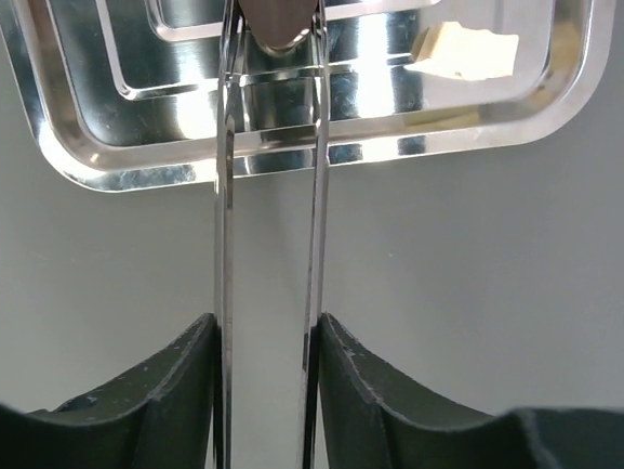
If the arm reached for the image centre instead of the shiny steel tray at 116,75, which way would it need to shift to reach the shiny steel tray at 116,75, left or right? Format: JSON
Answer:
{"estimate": "left"}
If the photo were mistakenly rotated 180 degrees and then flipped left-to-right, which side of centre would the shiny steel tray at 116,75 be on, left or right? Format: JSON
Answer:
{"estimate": "left"}
